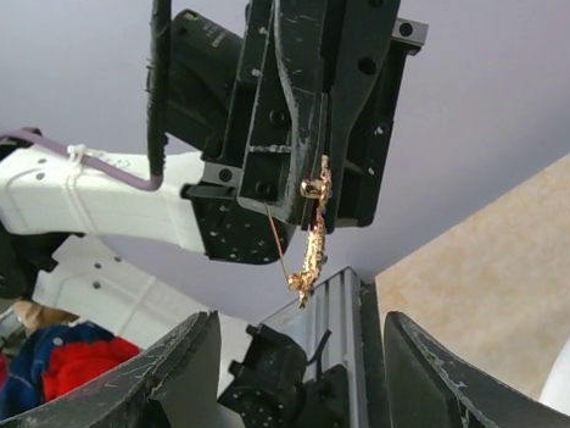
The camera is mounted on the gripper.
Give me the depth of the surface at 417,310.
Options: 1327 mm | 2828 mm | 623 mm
623 mm

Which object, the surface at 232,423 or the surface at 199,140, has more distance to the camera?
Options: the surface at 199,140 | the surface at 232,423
the surface at 232,423

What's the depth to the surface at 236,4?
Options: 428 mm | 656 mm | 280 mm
656 mm

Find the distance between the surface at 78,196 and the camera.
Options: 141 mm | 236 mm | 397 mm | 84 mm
397 mm

